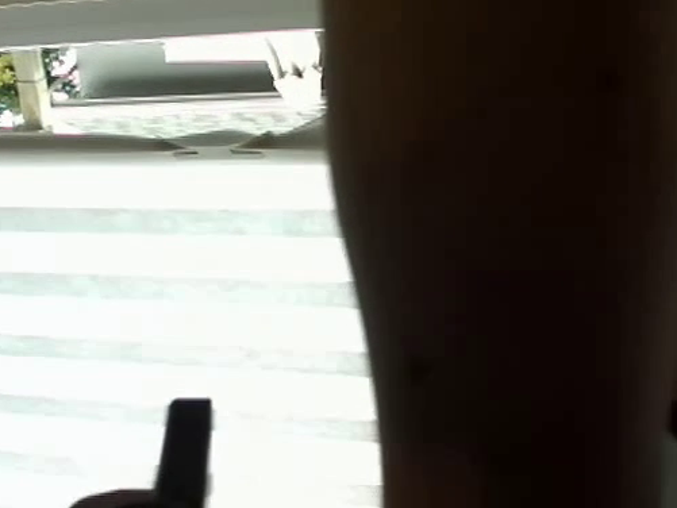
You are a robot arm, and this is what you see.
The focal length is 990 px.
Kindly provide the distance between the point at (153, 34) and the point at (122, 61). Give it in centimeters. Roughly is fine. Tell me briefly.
~4cm
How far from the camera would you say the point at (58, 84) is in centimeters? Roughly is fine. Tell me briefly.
Estimated at 77cm.
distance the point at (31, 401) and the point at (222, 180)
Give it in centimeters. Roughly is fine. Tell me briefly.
roughly 27cm
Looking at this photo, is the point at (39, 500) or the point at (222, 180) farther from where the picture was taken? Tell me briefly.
Looks like the point at (39, 500).
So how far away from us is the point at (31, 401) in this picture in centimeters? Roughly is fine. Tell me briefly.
80cm or so.
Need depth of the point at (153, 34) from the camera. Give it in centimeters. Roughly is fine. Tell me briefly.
73cm, roughly.
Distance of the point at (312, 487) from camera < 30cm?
no
